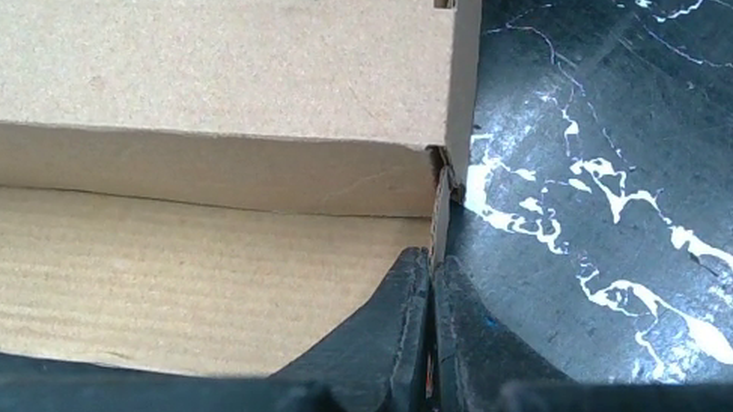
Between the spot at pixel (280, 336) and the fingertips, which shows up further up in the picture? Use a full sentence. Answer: The fingertips are further up in the picture.
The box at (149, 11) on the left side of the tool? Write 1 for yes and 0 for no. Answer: 1
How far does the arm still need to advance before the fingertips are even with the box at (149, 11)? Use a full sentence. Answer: Looking down the gripper's axis, the fingertips are behind the box at (149, 11) by 3.7 cm.
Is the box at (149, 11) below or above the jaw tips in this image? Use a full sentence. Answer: The box at (149, 11) appears above the jaw tips in the image.
